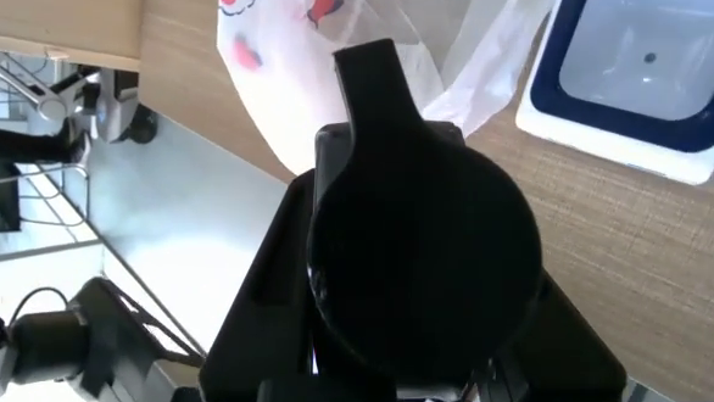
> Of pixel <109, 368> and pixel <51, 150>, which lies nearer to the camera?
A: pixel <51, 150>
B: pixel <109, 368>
B: pixel <109, 368>
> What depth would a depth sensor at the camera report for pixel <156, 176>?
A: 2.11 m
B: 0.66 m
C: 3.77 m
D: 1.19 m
A: 2.11 m
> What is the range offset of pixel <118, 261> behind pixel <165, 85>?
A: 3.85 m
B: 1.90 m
B: 1.90 m
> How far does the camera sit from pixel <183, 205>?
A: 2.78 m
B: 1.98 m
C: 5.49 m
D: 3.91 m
B: 1.98 m
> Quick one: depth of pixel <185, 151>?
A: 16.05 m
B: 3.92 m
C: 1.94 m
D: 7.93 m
C: 1.94 m
